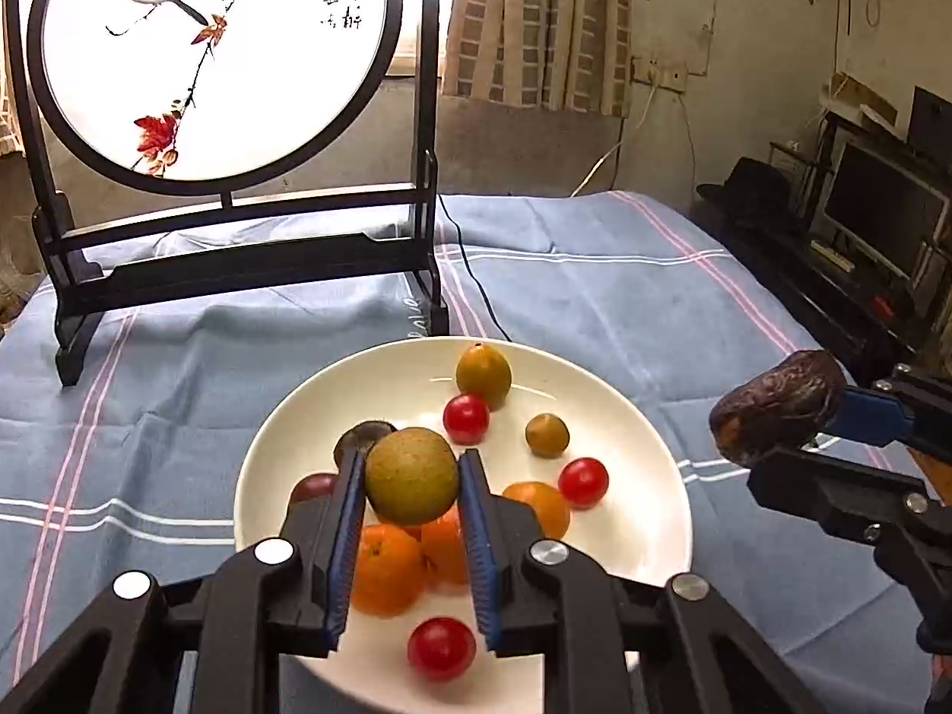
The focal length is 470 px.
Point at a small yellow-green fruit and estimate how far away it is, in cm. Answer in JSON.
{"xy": [413, 477], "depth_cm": 10.9}
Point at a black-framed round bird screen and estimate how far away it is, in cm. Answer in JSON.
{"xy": [219, 24], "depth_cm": 26.8}
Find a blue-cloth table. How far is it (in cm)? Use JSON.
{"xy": [36, 458], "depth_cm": 26.3}
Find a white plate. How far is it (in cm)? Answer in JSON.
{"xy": [645, 450], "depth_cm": 26.9}
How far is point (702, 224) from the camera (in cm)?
113.7
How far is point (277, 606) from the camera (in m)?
0.069
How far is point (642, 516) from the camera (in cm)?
24.5
